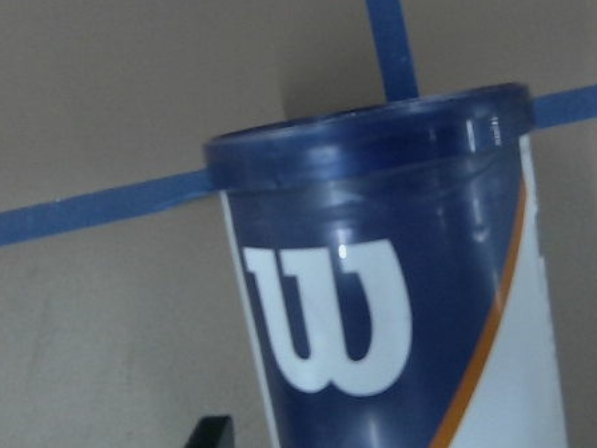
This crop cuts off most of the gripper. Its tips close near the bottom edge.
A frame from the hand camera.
Query: Estimate how far from the lens the tennis ball bucket at pixel (383,322) is.
a: 3.6 cm
b: 13.4 cm
c: 25.9 cm
d: 6.9 cm
Result: b
Query: How far do I shift left or right to line up with the tennis ball bucket at pixel (383,322)? [cm]
Result: 0.9 cm to the left
Query: In the wrist cam view, is the tennis ball bucket at pixel (383,322) up or down from where the gripper points, and by how much?
a: 3.5 cm up
b: 3.5 cm down
Result: a
